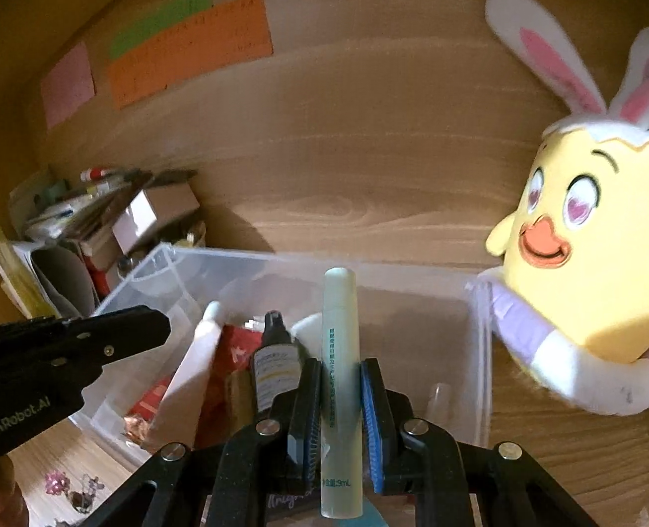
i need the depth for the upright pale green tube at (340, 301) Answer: 0.132 metres
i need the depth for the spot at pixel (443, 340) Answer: 0.198 metres
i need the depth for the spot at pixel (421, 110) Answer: 0.213 metres
